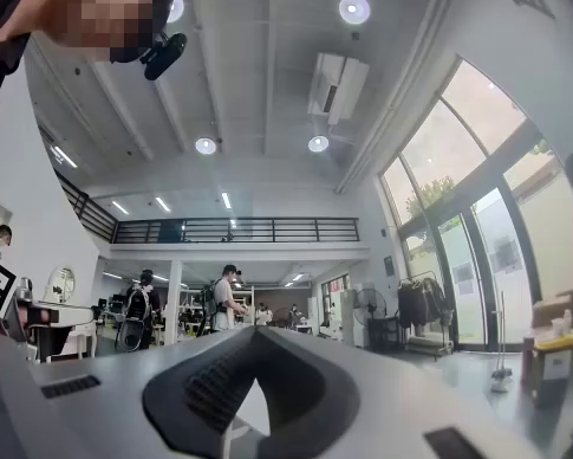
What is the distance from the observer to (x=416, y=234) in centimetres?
362.6

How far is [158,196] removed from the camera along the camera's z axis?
20.309 ft

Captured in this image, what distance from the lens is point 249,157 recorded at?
5.894 metres

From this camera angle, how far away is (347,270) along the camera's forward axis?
19.874ft

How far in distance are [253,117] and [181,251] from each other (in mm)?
4286

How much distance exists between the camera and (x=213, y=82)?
3.450m

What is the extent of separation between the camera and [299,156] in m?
5.942

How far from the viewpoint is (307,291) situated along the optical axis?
304.09 inches

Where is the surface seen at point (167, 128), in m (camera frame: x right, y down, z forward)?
(-3.578, -3.272, 4.427)

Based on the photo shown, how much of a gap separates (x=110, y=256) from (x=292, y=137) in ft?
21.999

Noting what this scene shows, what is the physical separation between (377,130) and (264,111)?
2.975m

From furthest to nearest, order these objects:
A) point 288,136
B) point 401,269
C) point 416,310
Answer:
point 288,136
point 401,269
point 416,310

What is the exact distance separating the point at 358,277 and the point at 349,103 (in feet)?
15.458

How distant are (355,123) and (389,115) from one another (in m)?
1.379

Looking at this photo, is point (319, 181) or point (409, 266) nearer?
point (409, 266)

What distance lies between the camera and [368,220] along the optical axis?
16.516 ft

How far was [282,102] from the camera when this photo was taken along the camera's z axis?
4241mm

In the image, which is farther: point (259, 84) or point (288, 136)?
point (288, 136)

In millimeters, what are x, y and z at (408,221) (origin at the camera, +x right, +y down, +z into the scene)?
(2784, -208, 3794)

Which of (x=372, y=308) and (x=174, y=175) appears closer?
(x=372, y=308)

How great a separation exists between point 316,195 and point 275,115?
2.723 metres

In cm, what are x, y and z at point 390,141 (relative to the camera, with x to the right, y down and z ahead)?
(243.6, -202.9, 375.1)

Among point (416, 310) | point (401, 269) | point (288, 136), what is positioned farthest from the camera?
point (288, 136)
